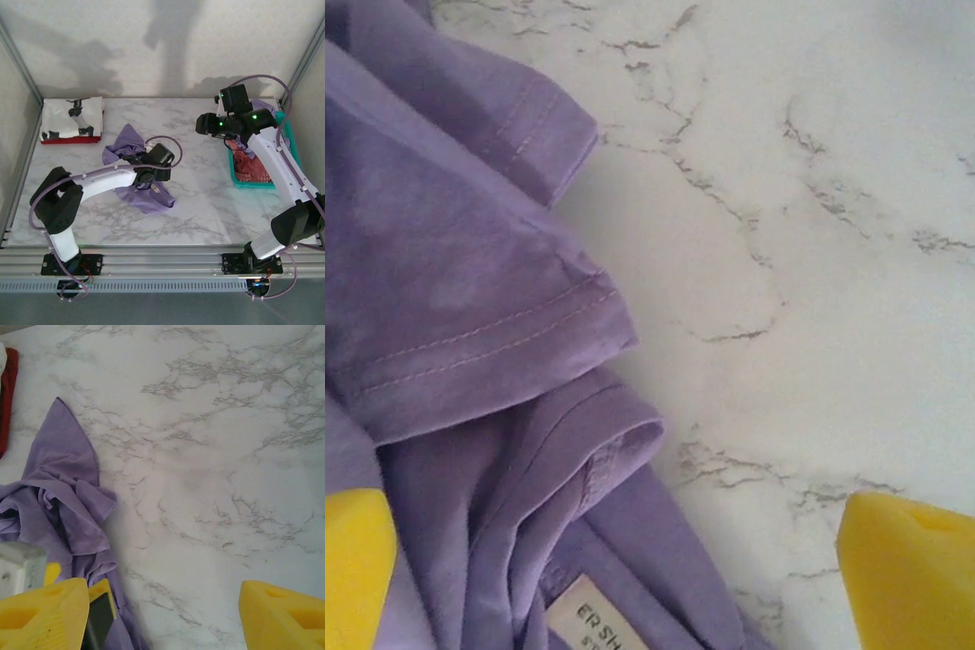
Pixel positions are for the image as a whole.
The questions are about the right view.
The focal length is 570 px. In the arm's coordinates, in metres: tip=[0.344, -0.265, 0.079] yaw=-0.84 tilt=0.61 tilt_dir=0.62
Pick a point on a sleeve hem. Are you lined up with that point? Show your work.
Sleeve hem: at (496, 340)
Going straight down, the gripper lands at: (602, 483)
Gap right in the image ≈ -0.026 m
Gap up in the image ≈ 0.034 m
Image right, in the arm's axes = (cos(yaw), sin(yaw)) = (cos(-0.84), sin(-0.84)) = (0.667, -0.745)
Image up, in the arm's axes = (-sin(yaw), cos(yaw)) = (0.745, 0.667)
Move = gap right × image right + gap up × image up = -0.026 × (0.667, -0.745) + 0.034 × (0.745, 0.667) = (0.008, 0.042) m
New position = tip + move = (0.344, -0.265) + (0.008, 0.042) = (0.352, -0.223) m
Distance to move = √(0.008² + 0.042²) = 0.043 m
Lined up (within 0.02 m)? 0.043 ≥ 0.02, so no
